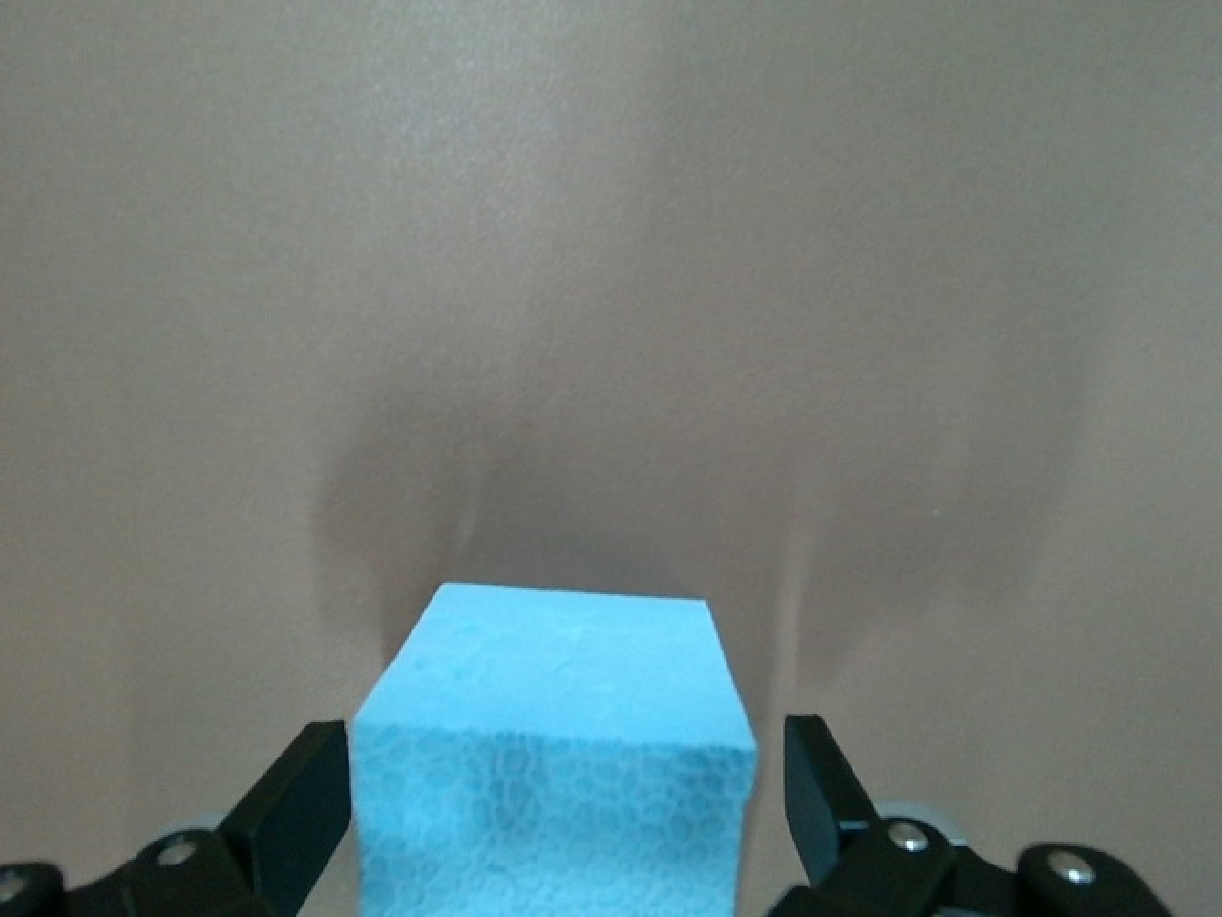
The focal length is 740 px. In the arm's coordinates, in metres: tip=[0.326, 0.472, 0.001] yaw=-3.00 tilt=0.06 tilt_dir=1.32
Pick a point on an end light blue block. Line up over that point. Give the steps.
End light blue block: at (552, 763)
Where the gripper would land: (568, 719)
Offset right in the picture ≈ 0.003 m
Offset up in the picture ≈ 0.026 m, ignoring height (the point only appears below the landing spot because of the viewpoint)
Picture right, in the arm's axes = (cos(yaw), sin(yaw)) = (cos(-3.00), sin(-3.00)) = (-0.990, -0.141)
Picture up, in the arm's axes = (-sin(yaw), cos(yaw)) = (0.141, -0.990)
Move = offset right × picture right + offset up × picture up = 0.003 × (-0.990, -0.141) + 0.026 × (0.141, -0.990) = (0.001, -0.026) m
Goal = tip + move = (0.326, 0.472) + (0.001, -0.026) = (0.327, 0.446) m
Length of the move = √(0.001² + (-0.026)²) = 0.026 m
Lined up to begin with (within 0.02 m)? 0.026 ≥ 0.02, so no
